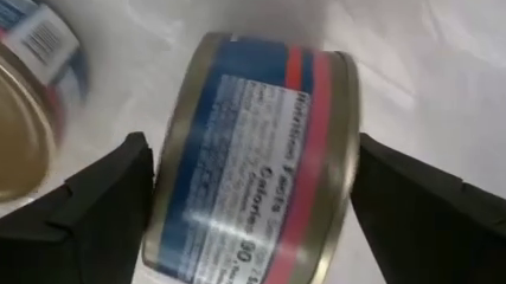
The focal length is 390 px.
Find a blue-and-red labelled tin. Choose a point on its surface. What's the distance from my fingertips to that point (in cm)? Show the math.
Where the fingertips would meet: pixel (248, 155), depth ≈ 11.0 cm
Blue-and-red labelled tin: pixel (257, 166), depth ≈ 9.1 cm
Forward = object depth − fingertip depth = 9.1 − 11.0 = -1.9 cm
Right of the fingertips ≈ 0.1 cm
Down from the fingertips ≈ -0.1 cm
Straight-line distance = √(forward² + right² + down²) = √((-1.9)² + 0.1² + (-0.1)²) = 1.9 cm
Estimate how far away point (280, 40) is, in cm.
15.4
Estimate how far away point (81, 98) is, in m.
0.164
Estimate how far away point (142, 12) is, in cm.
15.2
